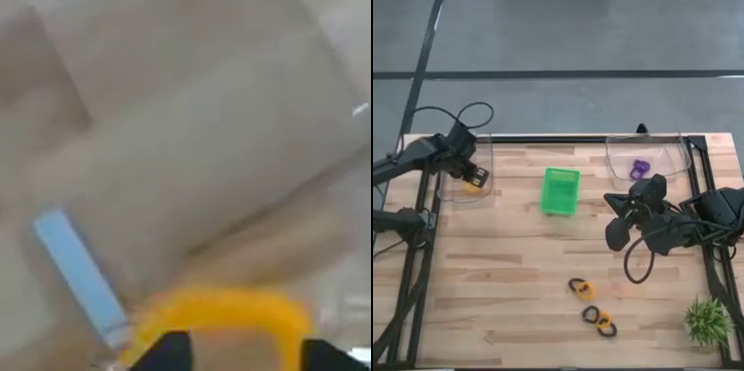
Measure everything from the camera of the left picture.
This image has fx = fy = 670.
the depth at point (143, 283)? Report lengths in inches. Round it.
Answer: around 7 in
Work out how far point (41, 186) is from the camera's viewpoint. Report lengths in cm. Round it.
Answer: around 19 cm
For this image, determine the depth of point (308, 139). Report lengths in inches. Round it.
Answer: around 7 in
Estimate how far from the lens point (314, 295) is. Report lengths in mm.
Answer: around 183 mm
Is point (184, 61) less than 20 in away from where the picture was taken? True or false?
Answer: true
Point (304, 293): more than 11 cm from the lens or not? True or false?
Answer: true
